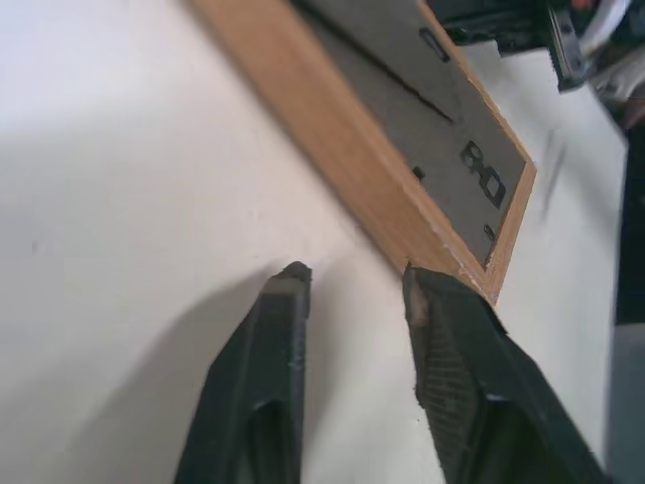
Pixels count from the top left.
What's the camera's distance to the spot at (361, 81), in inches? I'd estimate 5 inches.
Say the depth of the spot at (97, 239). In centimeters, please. I'd say 9 centimeters.
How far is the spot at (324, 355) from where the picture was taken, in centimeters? Maybe 11 centimeters.
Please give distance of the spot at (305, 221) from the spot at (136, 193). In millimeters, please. Straight line: 48 millimeters.
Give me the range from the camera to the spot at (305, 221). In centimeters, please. I'd estimate 12 centimeters.
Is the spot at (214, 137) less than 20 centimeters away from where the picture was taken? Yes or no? yes
